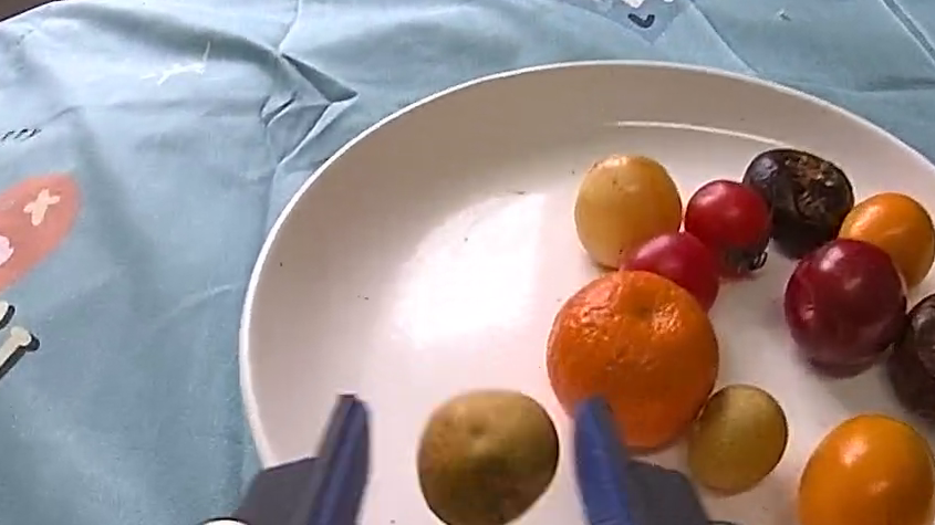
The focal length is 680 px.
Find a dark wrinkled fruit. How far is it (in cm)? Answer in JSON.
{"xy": [809, 192], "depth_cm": 21.9}
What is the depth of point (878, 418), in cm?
13.7
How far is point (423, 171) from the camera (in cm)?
25.2
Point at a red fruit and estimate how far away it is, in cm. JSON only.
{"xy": [845, 292], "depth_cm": 17.5}
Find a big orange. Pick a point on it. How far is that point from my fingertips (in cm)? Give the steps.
Where the fingertips would meet: at (466, 416), depth ≈ 13.1 cm
Big orange: at (636, 342), depth ≈ 16.0 cm
Ahead = object depth - fingertip depth = 16.0 - 13.1 = 2.9 cm
Right of the fingertips ≈ 4.1 cm
Down from the fingertips ≈ -1.0 cm
Straight-line distance = √(ahead² + right² + down²) = √(2.9² + 4.1² + (-1.0)²) = 5.1 cm
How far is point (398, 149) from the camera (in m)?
0.252
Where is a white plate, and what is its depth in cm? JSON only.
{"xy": [415, 277], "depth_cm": 22.8}
